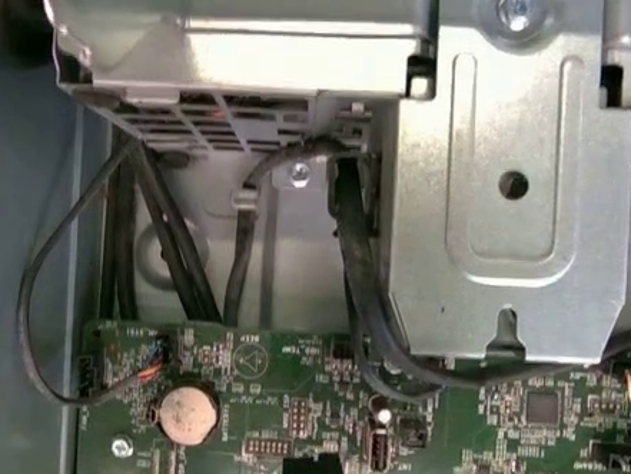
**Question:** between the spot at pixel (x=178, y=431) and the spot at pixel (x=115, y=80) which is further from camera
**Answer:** the spot at pixel (x=178, y=431)

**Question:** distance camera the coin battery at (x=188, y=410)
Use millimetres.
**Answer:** approximately 191mm

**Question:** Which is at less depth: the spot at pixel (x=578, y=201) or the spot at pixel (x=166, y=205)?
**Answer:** the spot at pixel (x=578, y=201)

